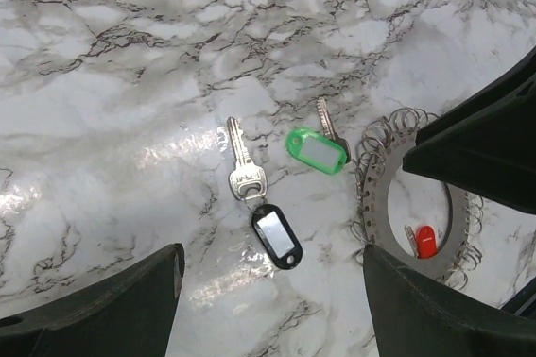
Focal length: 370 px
Question: Suppose the stiff silver key located at <249, 179> and the red-tagged key located at <424, 238> switched positions. On which side of the stiff silver key located at <249, 179> would the red-tagged key located at <424, 238> then be, right or left?
Answer: Left.

Question: Someone behind the camera has a finger on the red-tagged key located at <424, 238>. Should I tell them to slide it right or left to reach the stiff silver key located at <249, 179>?
Answer: Left.

